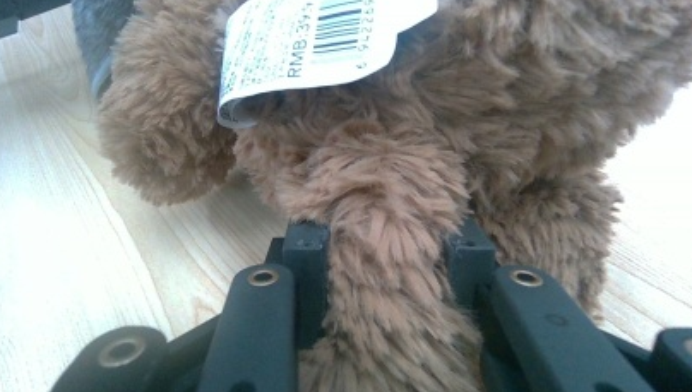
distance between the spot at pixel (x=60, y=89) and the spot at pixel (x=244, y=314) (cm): 32
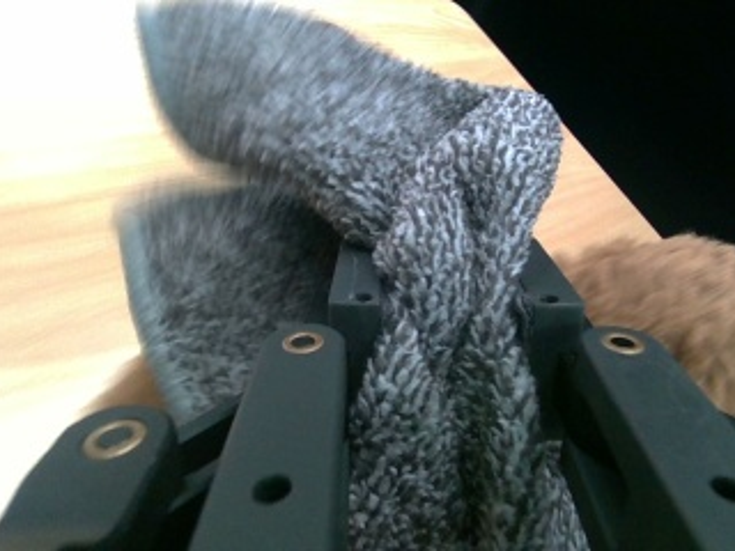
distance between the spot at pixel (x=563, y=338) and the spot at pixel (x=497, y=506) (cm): 3
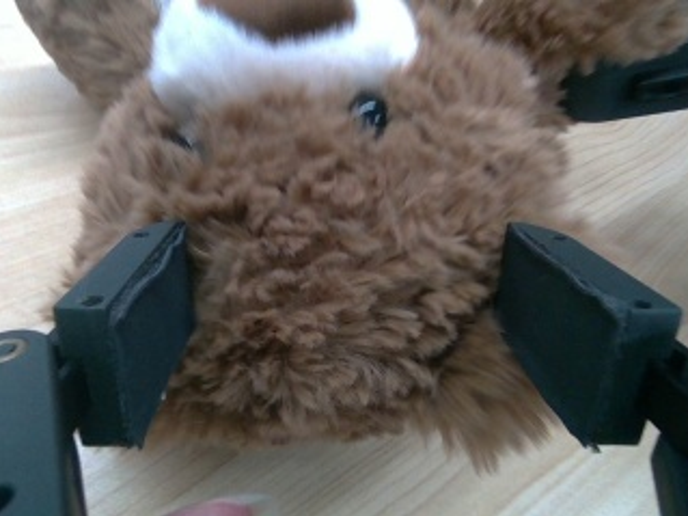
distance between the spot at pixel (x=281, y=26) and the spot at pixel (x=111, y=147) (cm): 5
